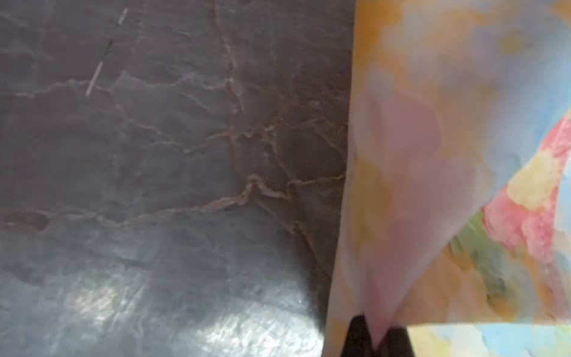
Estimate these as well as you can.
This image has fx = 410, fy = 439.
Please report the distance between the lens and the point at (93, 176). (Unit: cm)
Maybe 13.1 cm.
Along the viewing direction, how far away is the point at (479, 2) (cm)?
Close to 10.9 cm.
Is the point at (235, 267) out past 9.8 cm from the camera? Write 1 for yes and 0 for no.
1
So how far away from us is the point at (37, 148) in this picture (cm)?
Its depth is about 12.9 cm.
